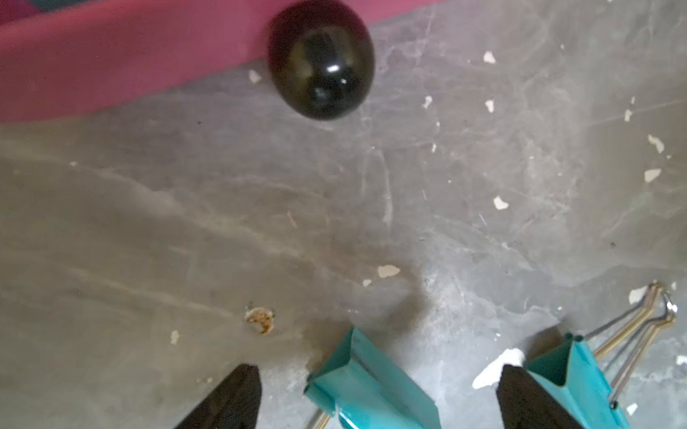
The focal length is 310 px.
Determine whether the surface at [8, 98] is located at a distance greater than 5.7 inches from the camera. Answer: No
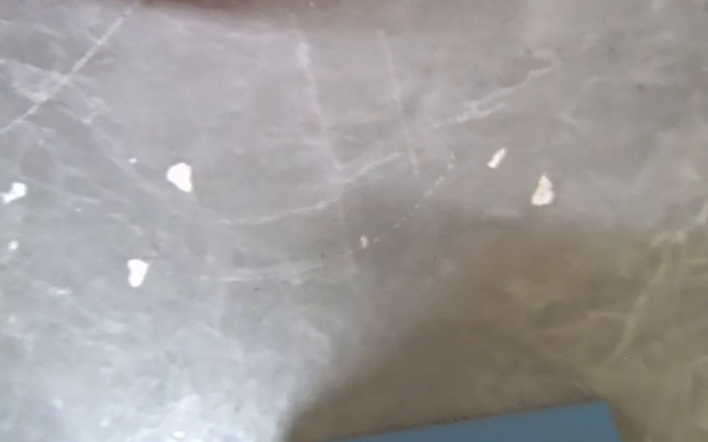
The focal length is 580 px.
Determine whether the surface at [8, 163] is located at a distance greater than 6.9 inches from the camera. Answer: No
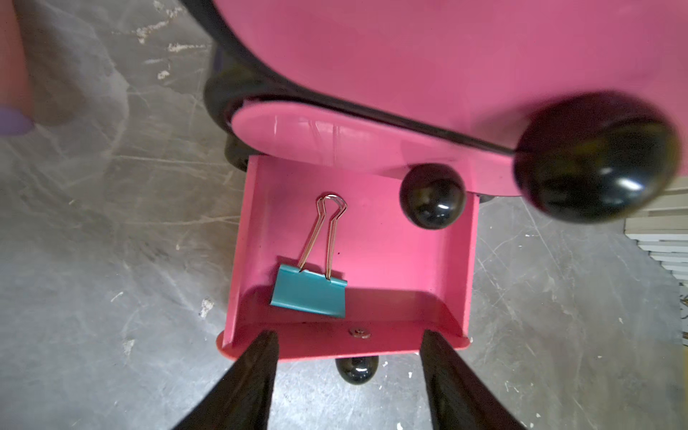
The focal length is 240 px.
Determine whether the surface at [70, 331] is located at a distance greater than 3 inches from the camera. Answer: Yes
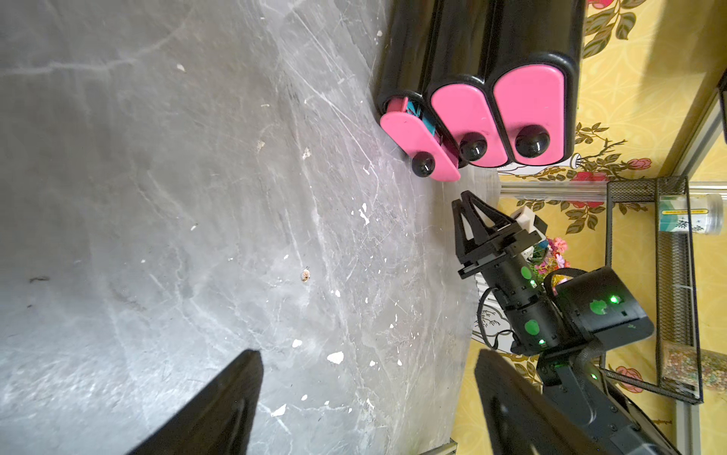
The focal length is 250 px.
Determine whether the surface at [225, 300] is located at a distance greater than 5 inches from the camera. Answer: Yes
